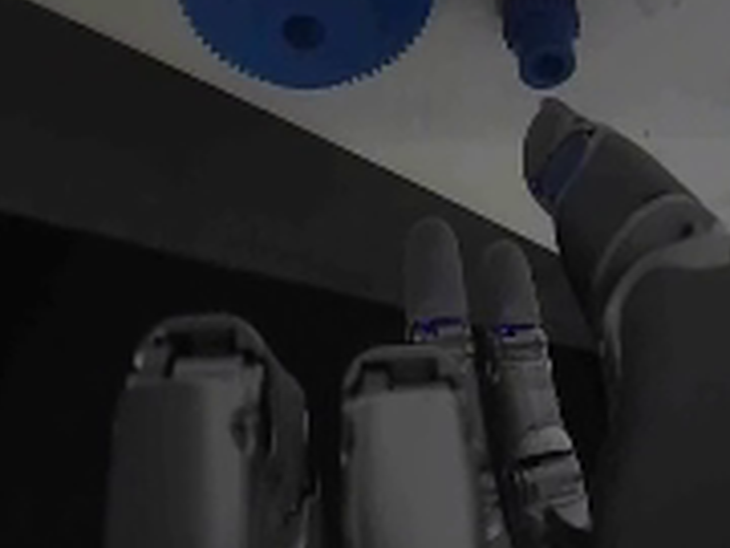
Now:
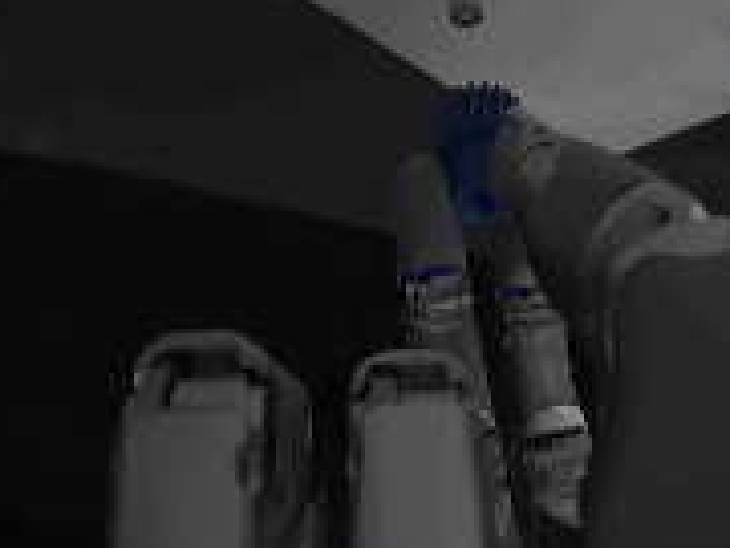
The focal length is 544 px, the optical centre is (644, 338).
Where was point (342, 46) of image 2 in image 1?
[488, 234]
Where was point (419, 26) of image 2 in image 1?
[533, 224]
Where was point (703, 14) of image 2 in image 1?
[701, 200]
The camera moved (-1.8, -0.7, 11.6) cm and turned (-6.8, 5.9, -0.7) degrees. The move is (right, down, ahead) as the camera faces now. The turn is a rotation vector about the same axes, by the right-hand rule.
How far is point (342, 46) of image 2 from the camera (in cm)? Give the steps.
Same point in image 1: (488, 234)
Lens distortion: too large to triangulate
Depth by eye: about 13.1 cm
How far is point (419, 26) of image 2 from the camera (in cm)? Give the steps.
Same point in image 1: (533, 224)
Lens distortion: too large to triangulate
Depth by eye: about 13.5 cm
